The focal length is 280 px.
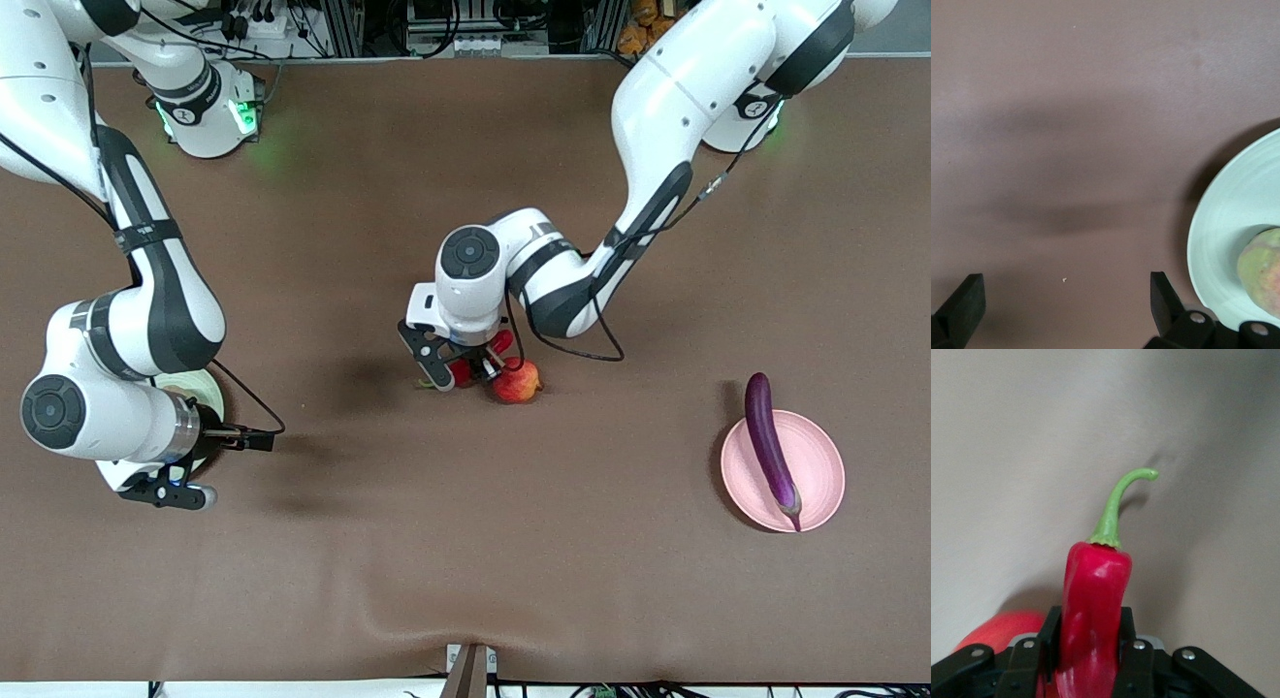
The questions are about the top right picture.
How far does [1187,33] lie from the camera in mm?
233

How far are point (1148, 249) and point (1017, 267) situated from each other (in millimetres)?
143

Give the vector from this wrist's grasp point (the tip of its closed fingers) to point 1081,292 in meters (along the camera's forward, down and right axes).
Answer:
(0.140, 0.067, -0.004)

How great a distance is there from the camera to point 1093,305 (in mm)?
305

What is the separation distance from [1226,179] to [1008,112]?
204 millimetres

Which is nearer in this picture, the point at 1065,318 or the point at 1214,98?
the point at 1214,98

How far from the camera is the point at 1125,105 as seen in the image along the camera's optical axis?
251 mm

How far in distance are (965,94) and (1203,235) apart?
258 mm

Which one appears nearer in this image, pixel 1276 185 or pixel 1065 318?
pixel 1276 185

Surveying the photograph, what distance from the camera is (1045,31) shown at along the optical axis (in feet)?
0.786

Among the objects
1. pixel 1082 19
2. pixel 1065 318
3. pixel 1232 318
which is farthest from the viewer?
pixel 1065 318

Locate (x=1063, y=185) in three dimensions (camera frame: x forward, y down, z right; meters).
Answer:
(0.274, 0.011, -0.041)

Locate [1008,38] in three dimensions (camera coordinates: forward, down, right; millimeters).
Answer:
(243, -120, -86)

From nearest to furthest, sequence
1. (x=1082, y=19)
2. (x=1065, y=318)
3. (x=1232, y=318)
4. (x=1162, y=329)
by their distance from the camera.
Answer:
(x=1162, y=329), (x=1082, y=19), (x=1232, y=318), (x=1065, y=318)

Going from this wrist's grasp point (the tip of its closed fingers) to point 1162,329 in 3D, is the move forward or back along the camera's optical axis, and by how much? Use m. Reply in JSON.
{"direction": "back", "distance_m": 0.039}

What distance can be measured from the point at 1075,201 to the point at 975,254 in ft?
0.433

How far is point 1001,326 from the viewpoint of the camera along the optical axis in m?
0.322

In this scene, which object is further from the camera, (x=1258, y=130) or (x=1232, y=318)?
(x=1232, y=318)

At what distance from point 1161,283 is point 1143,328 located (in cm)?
20.8

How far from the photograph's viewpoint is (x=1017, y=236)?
0.957 feet

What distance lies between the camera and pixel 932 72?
255 millimetres

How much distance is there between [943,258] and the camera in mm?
306

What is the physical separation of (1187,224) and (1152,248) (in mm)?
42

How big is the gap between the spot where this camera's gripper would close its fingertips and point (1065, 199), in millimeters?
122

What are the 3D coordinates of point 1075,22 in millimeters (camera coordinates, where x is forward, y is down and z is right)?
(236, -129, -26)

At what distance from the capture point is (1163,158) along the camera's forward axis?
260 millimetres

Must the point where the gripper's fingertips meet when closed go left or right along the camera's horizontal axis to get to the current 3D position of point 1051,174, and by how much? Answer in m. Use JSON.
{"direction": "left", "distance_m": 0.030}
